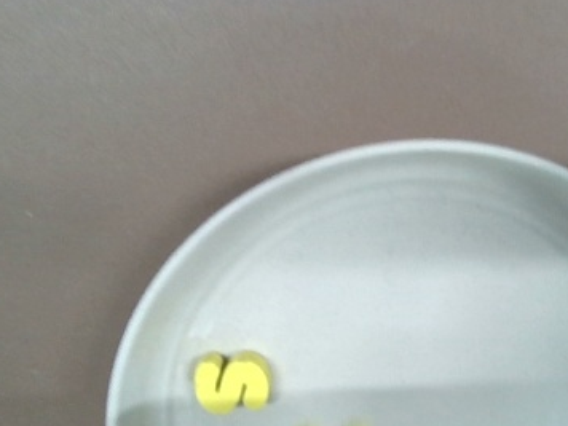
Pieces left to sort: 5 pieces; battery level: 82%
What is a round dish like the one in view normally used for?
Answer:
Serving or holding food
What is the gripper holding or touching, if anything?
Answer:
Nothing visible
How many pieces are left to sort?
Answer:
There are 5 pieces left to sort.
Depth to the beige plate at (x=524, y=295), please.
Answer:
199mm
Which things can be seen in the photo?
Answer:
A yellow S-shaped piece is in a pale round dish on a brownish surface.
